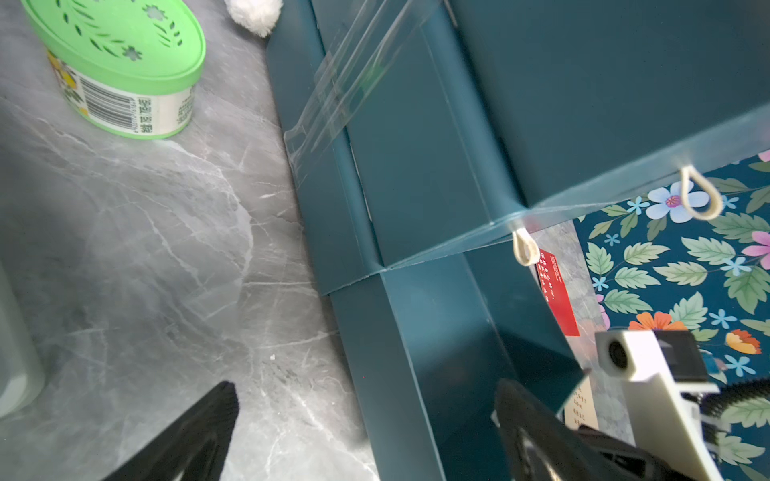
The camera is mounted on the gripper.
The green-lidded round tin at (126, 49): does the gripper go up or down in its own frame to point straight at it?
up
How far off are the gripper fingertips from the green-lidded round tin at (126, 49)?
~187 mm
